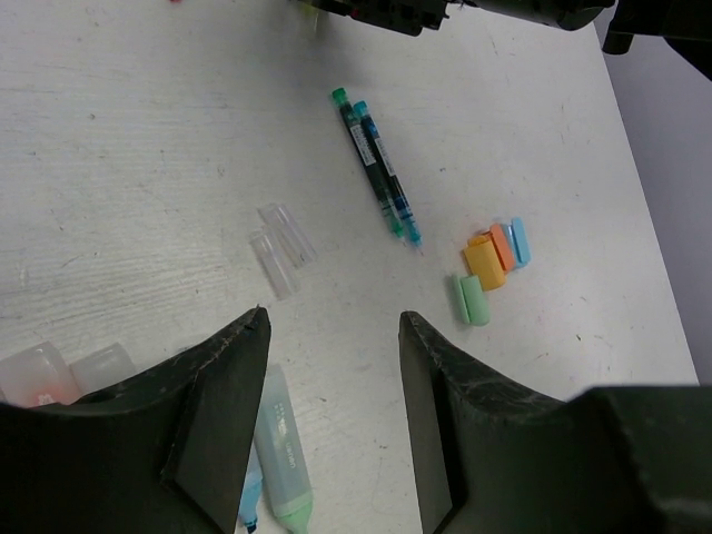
- left shift needed to align gripper with the blue pen near (374, 139)? Write 1 for yes and 0 for no.
- 0
- Would moving the gripper 3 inches in its pointing direction leave it still before the blue pen near (374, 139)? Write 1 for yes and 0 for no.
- 1
